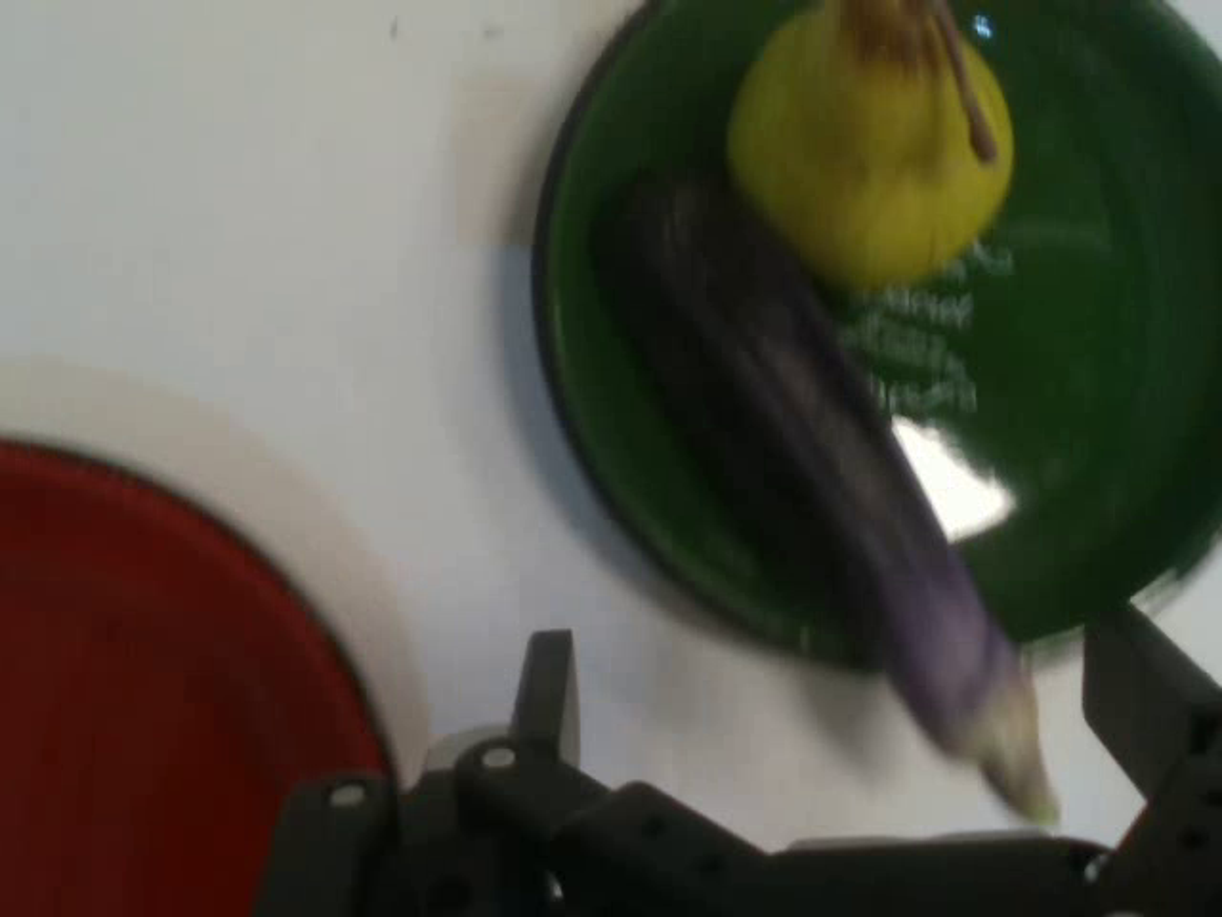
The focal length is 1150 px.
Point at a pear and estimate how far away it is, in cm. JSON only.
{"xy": [871, 134], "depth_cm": 30.4}
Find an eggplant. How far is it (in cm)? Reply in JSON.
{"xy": [728, 323], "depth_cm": 32.1}
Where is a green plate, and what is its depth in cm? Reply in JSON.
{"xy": [1051, 373], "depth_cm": 35.7}
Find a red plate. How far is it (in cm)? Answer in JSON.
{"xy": [176, 686], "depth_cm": 32.9}
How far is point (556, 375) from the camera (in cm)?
32.7
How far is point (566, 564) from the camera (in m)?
0.34
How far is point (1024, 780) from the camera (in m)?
0.32
